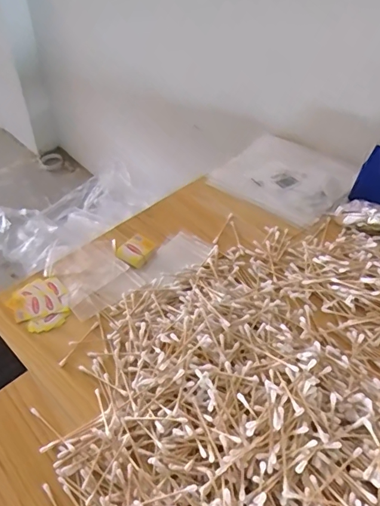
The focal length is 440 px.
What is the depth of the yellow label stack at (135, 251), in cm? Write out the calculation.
Edges: (144, 236), (125, 263)
Physical span ≈ 4.7 cm
Span in pixels = sqrt((144 - 125)^2 + (263 - 236)^2) = 33 px
Distance = focal length * physical span / span in pixels = 440 * 4.7 / 33 = 62.7 cm
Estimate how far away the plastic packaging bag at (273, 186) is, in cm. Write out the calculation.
Edges: (207, 180), (356, 171)
Physical span ≈ 25.4 cm
Span in pixels = sqrt((356 - 207)^2 + (180 - 171)^2) = 149 px
Distance = focal length * physical span / span in pixels = 440 * 25.4 / 149 = 75.0 cm
